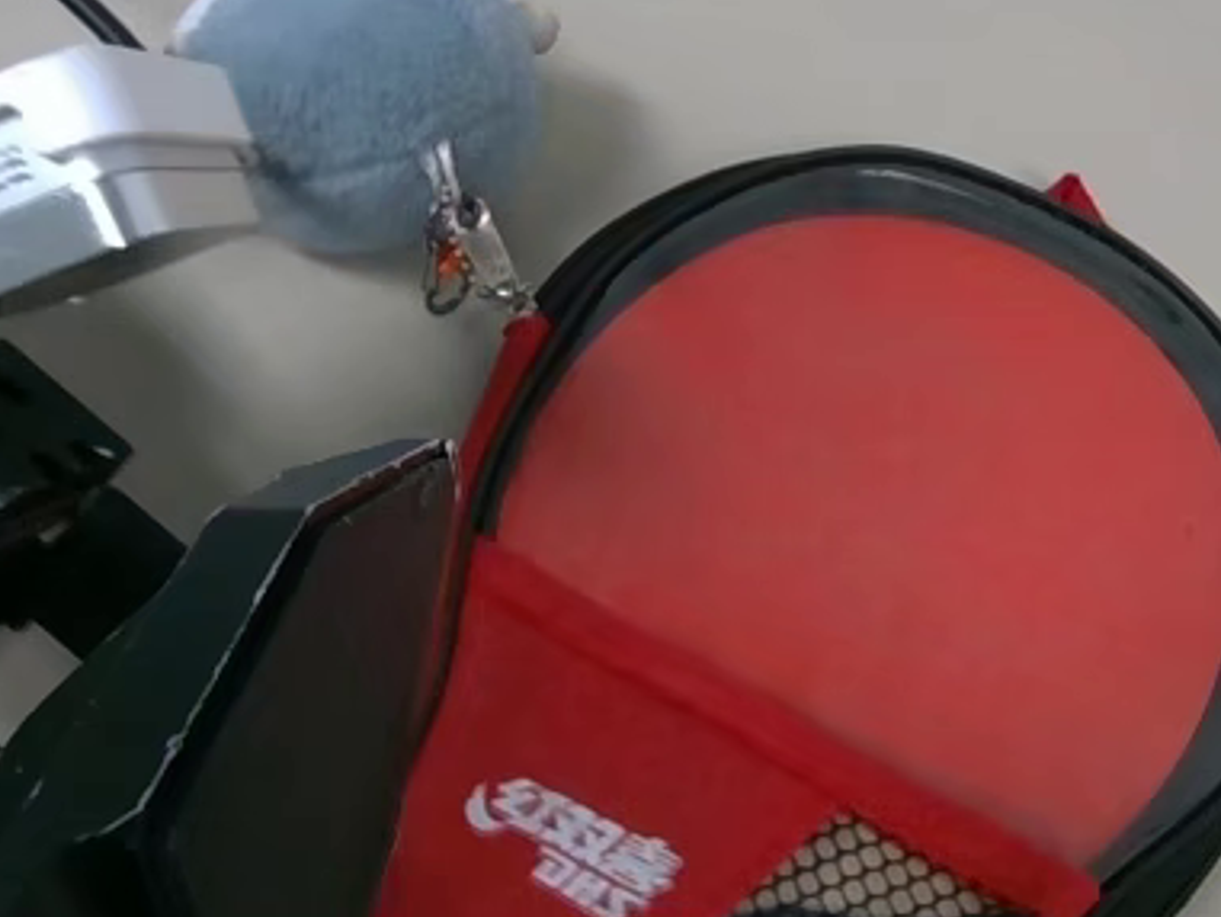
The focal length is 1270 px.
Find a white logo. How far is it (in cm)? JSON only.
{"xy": [600, 867], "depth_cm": 23.1}
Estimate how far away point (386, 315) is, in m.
0.285
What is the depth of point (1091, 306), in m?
0.314
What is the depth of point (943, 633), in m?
0.267
